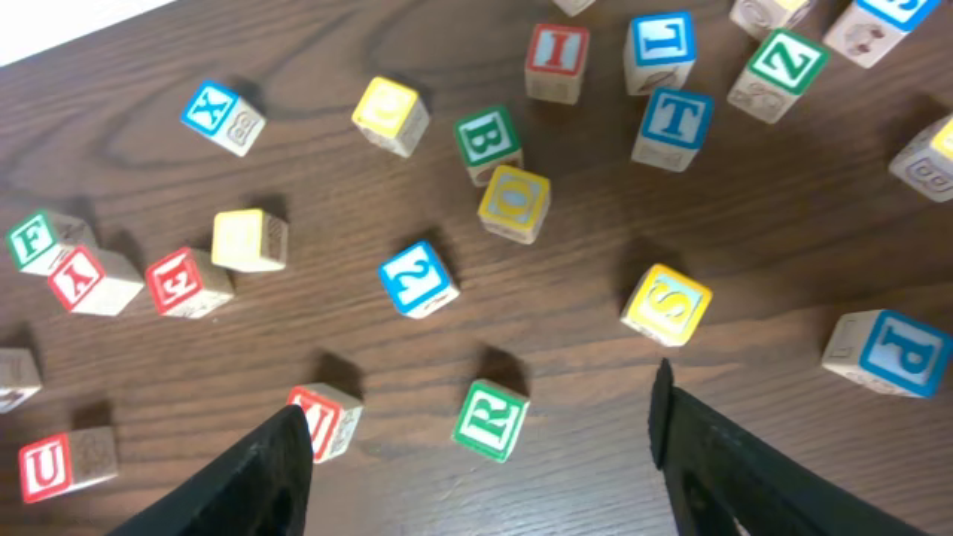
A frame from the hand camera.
Counting items across the picture from one side, which side, right or left, should you count from for the wooden cube located at 67,462 to be counted after the block located at 888,352?
right
If the box drawn around the block located at 888,352 is expanded until it covers the wooden cube located at 67,462 too, which vertical edge of the box stays where it was, the left or right one?
right
After mirroring the image top-to-bottom, which would appear higher, the wooden cube located at 67,462 or the block located at 888,352?
the wooden cube
A horizontal line sweeps up the photo from the bottom edge. Which of the block located at 888,352 or the wooden cube located at 67,462 does it touch first?
the wooden cube
